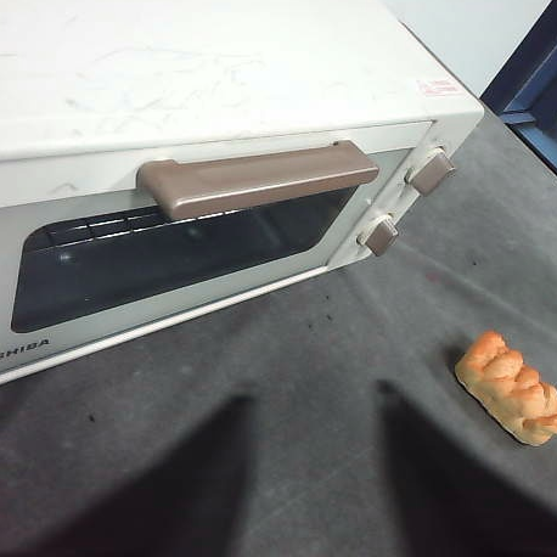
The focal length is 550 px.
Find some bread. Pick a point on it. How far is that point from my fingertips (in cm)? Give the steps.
Where the fingertips would meet: at (322, 398), depth ≈ 12.3 cm
Bread: at (515, 386), depth ≈ 48.4 cm
Ahead = object depth - fingertip depth = 48.4 - 12.3 = 36.1 cm
Right of the fingertips ≈ 17.1 cm
Down from the fingertips ≈ 7.6 cm
Distance = √(ahead² + right² + down²) = √(36.1² + 17.1² + 7.6²) = 40.7 cm
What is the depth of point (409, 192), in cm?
45.1
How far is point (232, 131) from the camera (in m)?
0.251
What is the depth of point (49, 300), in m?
0.297
